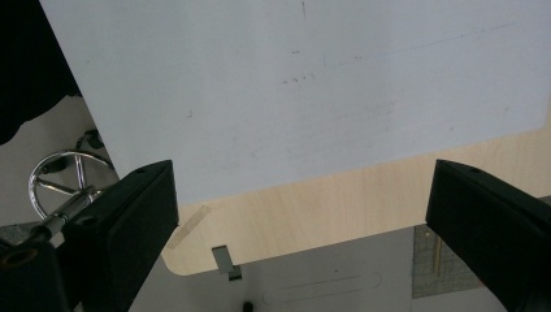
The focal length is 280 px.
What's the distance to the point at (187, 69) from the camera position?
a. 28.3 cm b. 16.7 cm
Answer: a. 28.3 cm
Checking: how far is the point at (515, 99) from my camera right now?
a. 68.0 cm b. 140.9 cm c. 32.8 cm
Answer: c. 32.8 cm
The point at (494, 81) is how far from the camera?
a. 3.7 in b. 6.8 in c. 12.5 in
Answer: c. 12.5 in
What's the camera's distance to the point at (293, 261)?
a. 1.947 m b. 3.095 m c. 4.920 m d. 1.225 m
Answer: d. 1.225 m
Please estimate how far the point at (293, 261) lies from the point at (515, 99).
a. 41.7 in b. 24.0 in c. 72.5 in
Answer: a. 41.7 in
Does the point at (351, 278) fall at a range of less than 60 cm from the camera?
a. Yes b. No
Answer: b. No
